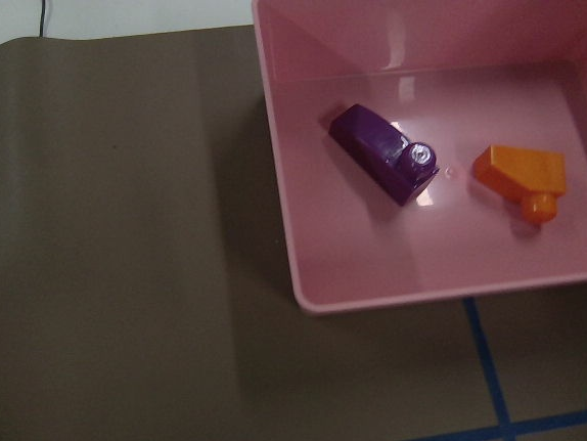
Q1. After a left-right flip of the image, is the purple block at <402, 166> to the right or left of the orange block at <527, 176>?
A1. Right.

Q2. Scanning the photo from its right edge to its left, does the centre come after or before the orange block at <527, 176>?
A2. After.

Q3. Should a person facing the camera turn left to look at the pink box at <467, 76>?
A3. Yes.

